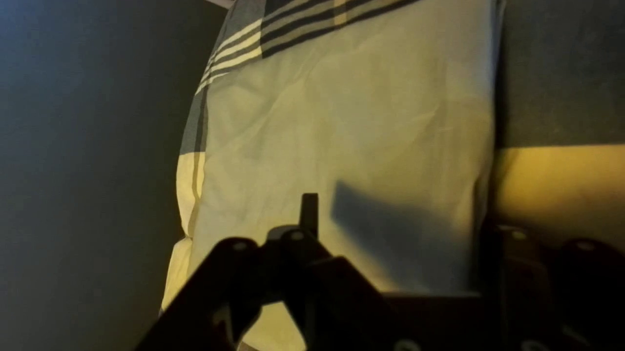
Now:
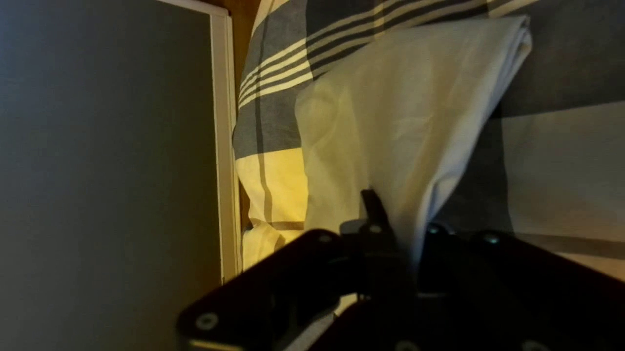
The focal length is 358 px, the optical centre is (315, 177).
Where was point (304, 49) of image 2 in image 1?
[259, 32]
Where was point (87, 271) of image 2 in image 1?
[66, 251]
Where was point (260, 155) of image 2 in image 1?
[197, 154]
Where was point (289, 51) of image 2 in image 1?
[244, 33]
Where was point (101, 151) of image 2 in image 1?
[102, 131]
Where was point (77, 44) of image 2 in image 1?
[95, 21]
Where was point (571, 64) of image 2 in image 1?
[579, 70]
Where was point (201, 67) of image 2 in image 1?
hidden
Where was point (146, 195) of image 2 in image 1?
[140, 183]
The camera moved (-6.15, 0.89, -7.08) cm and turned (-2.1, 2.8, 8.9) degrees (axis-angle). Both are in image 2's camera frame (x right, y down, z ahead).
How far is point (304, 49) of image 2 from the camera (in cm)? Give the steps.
In image 1: (259, 32)
Lens distortion: small
With the camera's turn undone = (259, 32) rotated by (2.1, -2.8, -8.9) degrees = (217, 27)
Shift in x = 217 - 304 = -87 px
Pixels from centre = 217 - 315 = -98 px
Depth = (focal length * move right - pixels from centre * move ahead) / shift = (358 * (-6.15) - (-98) * (-7.08)) / (-87) = (-2201.7 - 693.84) / (-87) = -2895.54 / (-87) = 33.3 cm
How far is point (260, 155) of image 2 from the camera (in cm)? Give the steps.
In image 1: (197, 154)
Lens distortion: small
With the camera's turn undone = (197, 154) rotated by (2.1, -2.8, -8.9) degrees = (174, 161)
Shift in x = 174 - 260 = -86 px
Pixels from centre = 174 - 315 = -141 px
Depth = (focal length * move right - pixels from centre * move ahead) / shift = (358 * (-6.15) - (-141) * (-7.08)) / (-86) = (-2201.7 - 998.28) / (-86) = -3199.98 / (-86) = 37.2 cm
